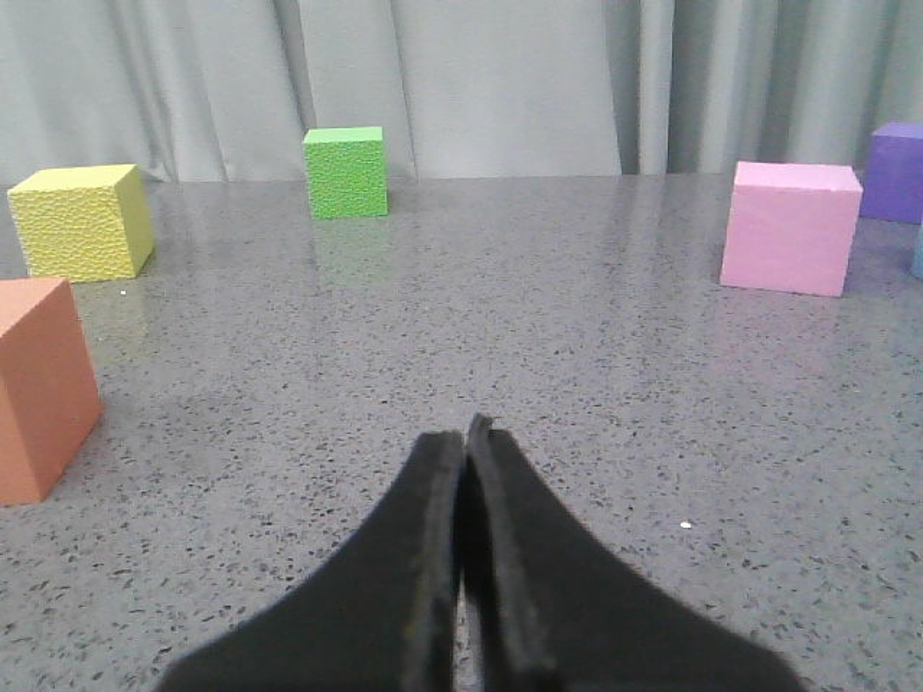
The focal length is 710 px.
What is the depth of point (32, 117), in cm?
68.2
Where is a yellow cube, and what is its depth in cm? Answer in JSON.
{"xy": [81, 219], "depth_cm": 43.1}
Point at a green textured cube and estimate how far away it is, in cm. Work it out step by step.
Position in the image: (348, 180)
Edges: (308, 174), (385, 170)
Span in pixels = √((385 − 308)² + (174 − 170)²) = 77 px
Real span ≈ 6.0 cm
Depth = focal length × real span / span in pixels = 710 × 6.0 / 77 = 55.3 cm
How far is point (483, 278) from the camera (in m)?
0.433
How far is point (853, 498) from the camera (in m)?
0.238
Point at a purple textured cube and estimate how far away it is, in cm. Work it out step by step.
Position in the image: (891, 180)
Edges: (891, 123), (891, 219)
Span in pixels = 219 − 123 = 96 px
Real span ≈ 7.1 cm
Depth = focal length × real span / span in pixels = 710 × 7.1 / 96 = 52.5 cm
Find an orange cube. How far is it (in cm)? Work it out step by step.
Position in the image: (49, 397)
Edges: (50, 278), (50, 490)
Span in pixels = 490 − 278 = 212 px
Real span ≈ 7.8 cm
Depth = focal length × real span / span in pixels = 710 × 7.8 / 212 = 26.1 cm
